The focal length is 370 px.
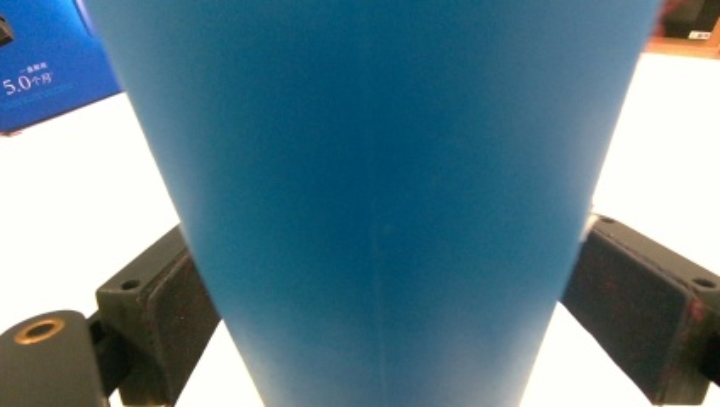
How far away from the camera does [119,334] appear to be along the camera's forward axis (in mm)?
63

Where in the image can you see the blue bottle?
(374, 195)

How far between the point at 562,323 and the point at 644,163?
0.131m

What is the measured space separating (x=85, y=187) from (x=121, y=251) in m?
0.077

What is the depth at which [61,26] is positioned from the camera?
0.960ft

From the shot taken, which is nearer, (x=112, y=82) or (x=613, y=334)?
(x=613, y=334)

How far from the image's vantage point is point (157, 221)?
0.190 metres

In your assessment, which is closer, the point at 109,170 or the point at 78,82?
the point at 109,170

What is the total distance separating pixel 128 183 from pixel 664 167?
0.992 feet

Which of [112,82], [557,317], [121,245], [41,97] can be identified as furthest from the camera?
[112,82]

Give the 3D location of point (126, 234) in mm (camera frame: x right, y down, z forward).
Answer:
(-117, 16, 184)

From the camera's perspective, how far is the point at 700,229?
15.9cm

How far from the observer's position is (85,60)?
0.312 m

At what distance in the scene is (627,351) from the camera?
7.2 centimetres

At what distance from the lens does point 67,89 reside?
0.308m

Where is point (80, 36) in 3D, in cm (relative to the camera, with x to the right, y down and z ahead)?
(-23.1, -13.8, 30.3)

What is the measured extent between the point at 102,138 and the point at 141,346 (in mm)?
268

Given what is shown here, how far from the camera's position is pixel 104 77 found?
12.90 inches
